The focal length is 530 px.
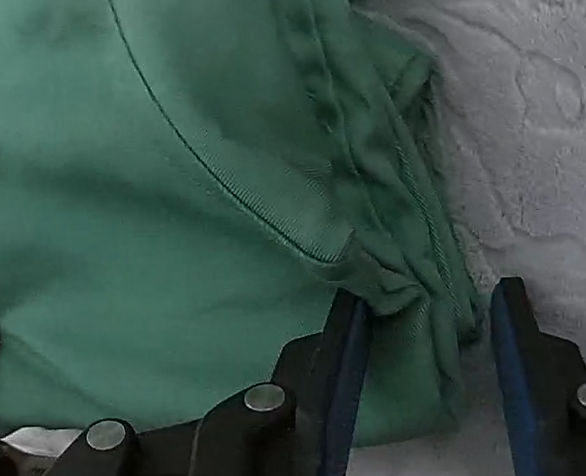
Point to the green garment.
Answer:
(123, 58)

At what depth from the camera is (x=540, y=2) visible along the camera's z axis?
0.078m

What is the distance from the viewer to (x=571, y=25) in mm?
75

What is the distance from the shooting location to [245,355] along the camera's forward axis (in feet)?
0.387

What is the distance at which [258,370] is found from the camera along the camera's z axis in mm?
118

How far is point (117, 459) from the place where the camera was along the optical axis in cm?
6.7

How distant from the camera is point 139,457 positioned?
7.1 cm

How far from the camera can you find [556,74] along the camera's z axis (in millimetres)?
80

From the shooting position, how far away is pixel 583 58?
0.075 metres
